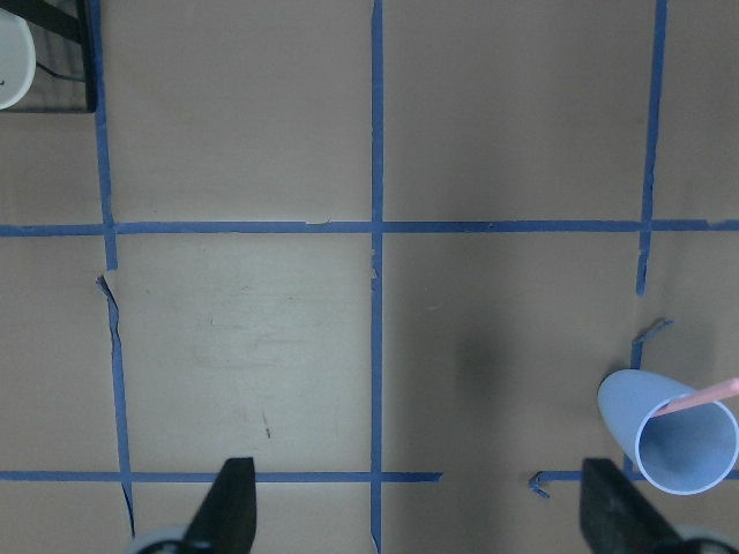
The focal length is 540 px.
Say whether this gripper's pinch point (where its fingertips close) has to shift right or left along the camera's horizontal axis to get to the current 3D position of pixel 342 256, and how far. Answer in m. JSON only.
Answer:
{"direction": "left", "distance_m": 0.040}

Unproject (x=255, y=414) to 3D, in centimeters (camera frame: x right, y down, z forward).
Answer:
(-11.0, 12.8, 50.3)

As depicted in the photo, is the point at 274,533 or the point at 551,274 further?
the point at 274,533

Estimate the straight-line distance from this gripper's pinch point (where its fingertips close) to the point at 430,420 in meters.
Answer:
0.35

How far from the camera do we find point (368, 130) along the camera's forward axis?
1.531ft

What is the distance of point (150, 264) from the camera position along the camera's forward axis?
484 mm

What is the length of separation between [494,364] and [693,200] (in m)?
0.23

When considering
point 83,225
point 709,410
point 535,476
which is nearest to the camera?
point 709,410

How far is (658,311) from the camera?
1.600ft

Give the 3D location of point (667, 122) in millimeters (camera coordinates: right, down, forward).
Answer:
(257, -136, 465)

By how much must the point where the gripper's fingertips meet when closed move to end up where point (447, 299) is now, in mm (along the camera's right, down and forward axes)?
(56, -39, 327)

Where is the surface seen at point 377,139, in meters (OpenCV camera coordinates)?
(0.004, -0.122, 0.467)

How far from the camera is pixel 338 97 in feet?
1.52

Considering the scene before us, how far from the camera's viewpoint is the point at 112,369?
49.8 centimetres

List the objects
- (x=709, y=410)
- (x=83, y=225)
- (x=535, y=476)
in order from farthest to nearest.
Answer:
(x=535, y=476) → (x=83, y=225) → (x=709, y=410)

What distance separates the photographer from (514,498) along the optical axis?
51.3 cm

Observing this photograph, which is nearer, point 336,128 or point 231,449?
point 336,128

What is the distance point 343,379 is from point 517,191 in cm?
23.2

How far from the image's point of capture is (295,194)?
0.47m

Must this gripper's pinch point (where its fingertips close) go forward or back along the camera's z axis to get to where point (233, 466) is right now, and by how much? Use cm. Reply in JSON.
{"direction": "back", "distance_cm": 2.2}

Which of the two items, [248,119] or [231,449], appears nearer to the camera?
[248,119]

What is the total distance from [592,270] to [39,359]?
0.52 metres

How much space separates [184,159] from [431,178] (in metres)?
0.22

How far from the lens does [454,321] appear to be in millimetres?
490

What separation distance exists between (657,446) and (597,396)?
0.206ft

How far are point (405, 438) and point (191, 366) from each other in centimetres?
21.2

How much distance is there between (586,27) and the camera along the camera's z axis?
0.45m
